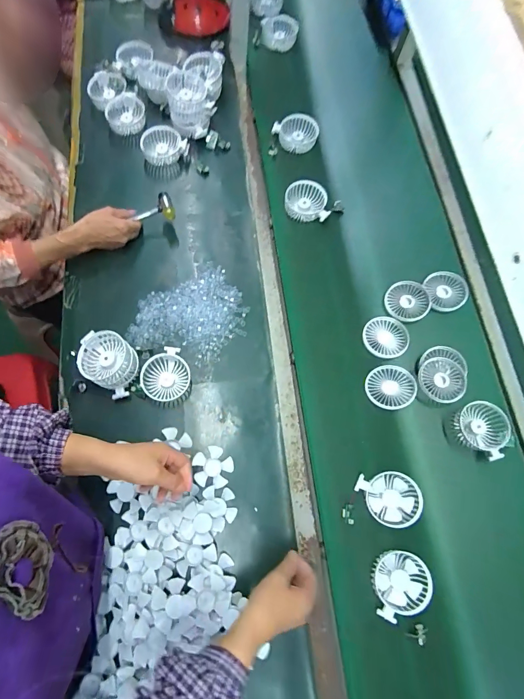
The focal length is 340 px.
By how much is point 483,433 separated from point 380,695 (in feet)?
1.545

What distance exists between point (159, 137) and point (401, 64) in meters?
0.778

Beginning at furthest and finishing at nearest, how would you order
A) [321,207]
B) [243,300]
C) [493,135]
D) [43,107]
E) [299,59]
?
1. [43,107]
2. [299,59]
3. [321,207]
4. [243,300]
5. [493,135]

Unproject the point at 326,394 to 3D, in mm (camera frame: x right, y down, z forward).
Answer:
(123, 96, 673)

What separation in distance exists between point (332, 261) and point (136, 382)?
0.495 m

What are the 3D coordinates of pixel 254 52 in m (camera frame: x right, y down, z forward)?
(-0.032, -0.850, 1.096)

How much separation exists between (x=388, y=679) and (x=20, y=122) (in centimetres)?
116.0

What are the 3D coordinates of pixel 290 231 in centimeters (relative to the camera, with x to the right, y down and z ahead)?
(5.9, -25.9, 81.5)

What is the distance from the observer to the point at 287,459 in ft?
1.955

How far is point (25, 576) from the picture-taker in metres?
0.240

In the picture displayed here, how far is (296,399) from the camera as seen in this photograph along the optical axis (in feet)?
2.129

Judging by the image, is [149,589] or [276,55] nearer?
[149,589]

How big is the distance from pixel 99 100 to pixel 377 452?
1053mm

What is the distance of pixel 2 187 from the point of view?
61.0cm

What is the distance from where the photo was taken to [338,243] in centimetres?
79.5

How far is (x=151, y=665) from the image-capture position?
43.0cm

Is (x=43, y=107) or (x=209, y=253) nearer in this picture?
(x=209, y=253)

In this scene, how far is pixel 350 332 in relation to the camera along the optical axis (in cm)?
73.6

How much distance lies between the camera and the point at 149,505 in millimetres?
523

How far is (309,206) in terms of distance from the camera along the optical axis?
821 millimetres

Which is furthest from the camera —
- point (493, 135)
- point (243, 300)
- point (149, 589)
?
point (243, 300)

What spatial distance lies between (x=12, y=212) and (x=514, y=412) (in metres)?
1.047

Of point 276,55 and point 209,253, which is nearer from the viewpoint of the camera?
point 209,253
